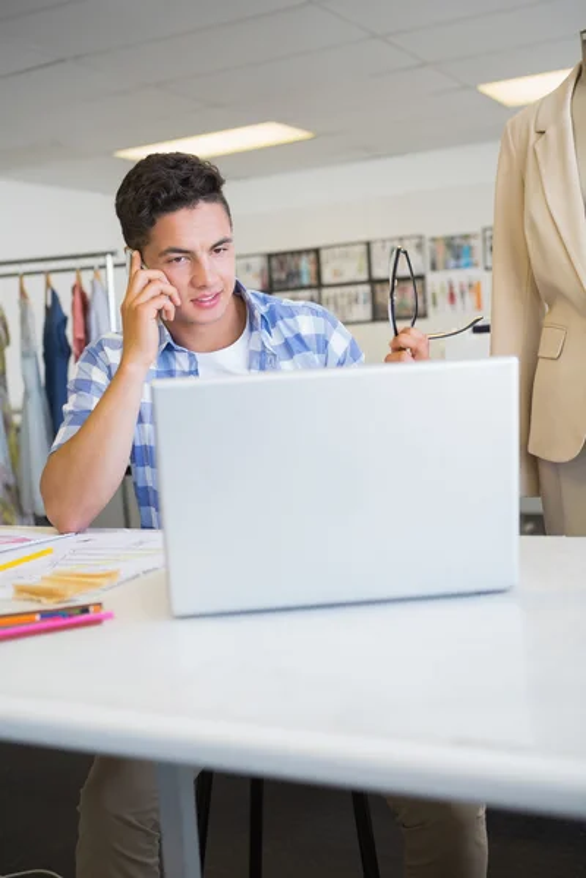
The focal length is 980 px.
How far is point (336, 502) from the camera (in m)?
0.830
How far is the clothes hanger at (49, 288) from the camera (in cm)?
444.1
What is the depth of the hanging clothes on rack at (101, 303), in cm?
436.3
